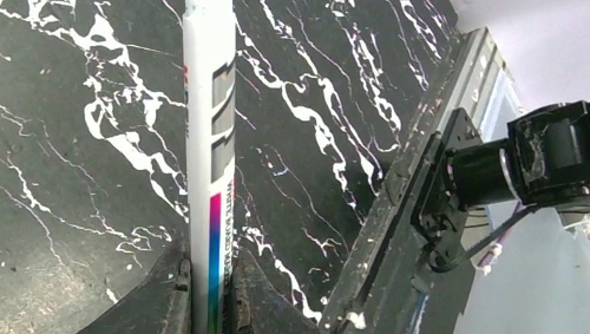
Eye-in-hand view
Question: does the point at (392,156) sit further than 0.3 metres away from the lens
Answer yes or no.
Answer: Yes.

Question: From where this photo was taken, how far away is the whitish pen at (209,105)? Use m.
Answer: Approx. 0.097 metres.

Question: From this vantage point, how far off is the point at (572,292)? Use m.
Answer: Approx. 0.788 metres.

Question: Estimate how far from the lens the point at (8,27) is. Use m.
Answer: Approx. 0.241 metres.

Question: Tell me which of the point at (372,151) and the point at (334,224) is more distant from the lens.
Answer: The point at (372,151).

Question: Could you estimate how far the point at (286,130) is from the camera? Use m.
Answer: Approx. 0.387 metres.

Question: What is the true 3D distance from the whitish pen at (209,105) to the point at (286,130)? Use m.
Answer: Approx. 0.291 metres.

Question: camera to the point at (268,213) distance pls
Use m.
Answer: Approx. 0.352 metres.

